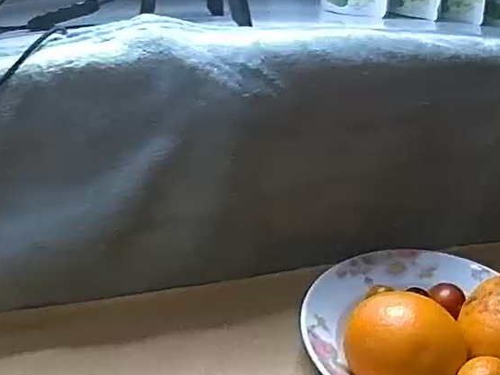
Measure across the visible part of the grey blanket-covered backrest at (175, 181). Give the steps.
Actual size ≈ 18.3 cm
Edge pixels: (153, 17), (189, 284)
Size in pixels = √((189 - 153)² + (284 - 17)²) = 269 px
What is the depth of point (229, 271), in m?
0.40
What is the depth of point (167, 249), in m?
0.37
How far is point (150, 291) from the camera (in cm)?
39.1
